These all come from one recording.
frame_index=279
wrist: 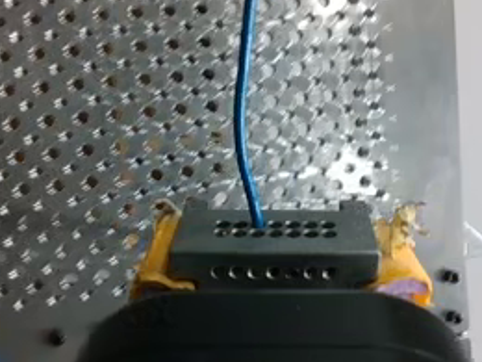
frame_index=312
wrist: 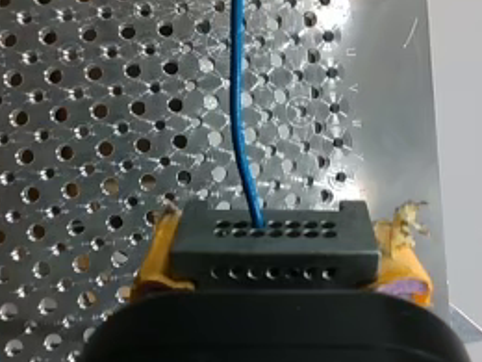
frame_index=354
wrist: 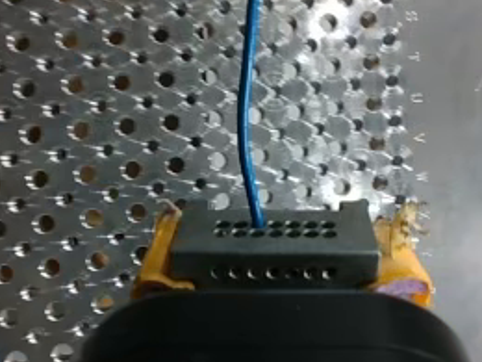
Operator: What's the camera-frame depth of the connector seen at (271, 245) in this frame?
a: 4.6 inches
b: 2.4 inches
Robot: a
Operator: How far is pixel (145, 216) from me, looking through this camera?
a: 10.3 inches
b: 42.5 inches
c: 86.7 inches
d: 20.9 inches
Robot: a
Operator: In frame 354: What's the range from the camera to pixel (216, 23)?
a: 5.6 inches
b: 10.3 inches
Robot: b
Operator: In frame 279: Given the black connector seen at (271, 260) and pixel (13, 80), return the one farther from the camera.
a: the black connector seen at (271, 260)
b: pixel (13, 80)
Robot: b
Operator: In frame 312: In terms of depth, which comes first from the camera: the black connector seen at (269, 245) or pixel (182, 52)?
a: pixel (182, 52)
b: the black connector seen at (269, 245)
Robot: b
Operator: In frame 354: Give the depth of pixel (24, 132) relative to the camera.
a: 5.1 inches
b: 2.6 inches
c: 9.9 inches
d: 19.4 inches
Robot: c
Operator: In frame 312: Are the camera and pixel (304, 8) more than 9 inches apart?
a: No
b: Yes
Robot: b
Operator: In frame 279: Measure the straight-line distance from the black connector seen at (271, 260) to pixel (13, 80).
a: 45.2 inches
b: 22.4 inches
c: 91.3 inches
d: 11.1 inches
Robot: d
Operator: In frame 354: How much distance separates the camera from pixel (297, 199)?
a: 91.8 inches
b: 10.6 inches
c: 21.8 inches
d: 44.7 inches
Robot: b
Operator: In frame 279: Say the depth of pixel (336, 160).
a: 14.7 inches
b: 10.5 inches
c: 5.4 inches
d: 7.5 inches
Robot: a
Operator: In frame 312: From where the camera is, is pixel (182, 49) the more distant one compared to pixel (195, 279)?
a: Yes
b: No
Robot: a
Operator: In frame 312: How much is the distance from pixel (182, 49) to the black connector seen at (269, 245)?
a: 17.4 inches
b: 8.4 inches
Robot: b
